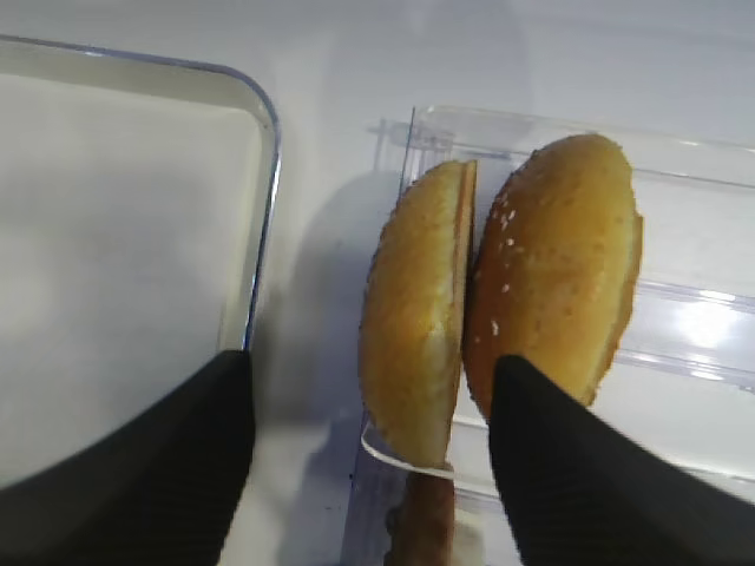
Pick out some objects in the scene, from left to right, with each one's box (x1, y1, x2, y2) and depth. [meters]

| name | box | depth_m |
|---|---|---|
| white metal tray | [0, 37, 280, 485] | 0.259 |
| clear plastic container | [343, 106, 755, 566] | 0.232 |
| brown bread bun | [359, 162, 477, 467] | 0.144 |
| brown bread bun | [464, 134, 643, 417] | 0.139 |

